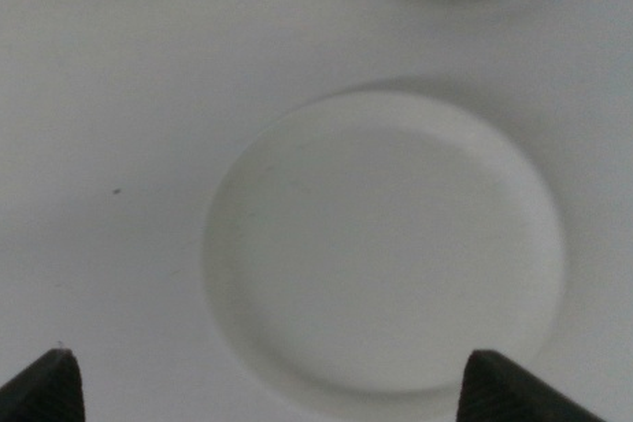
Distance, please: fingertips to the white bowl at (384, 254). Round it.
~0.24 m.
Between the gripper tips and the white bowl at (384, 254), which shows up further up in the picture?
The white bowl at (384, 254).
